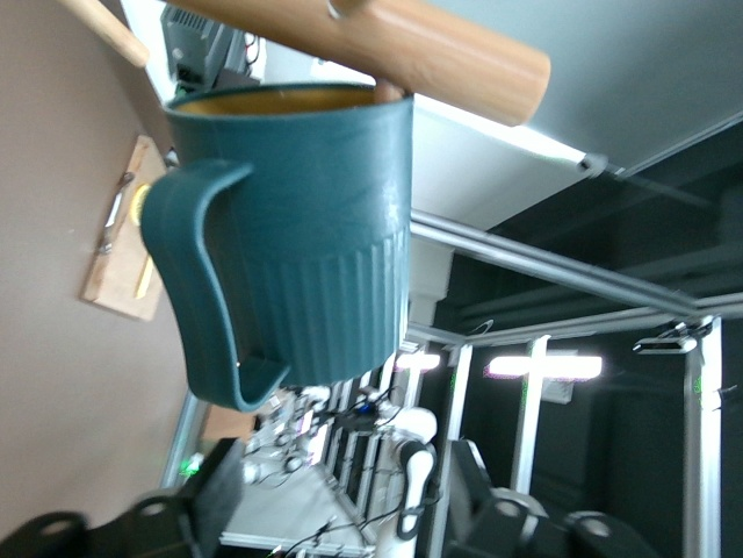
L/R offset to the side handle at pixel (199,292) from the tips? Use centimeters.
3.8 to the left
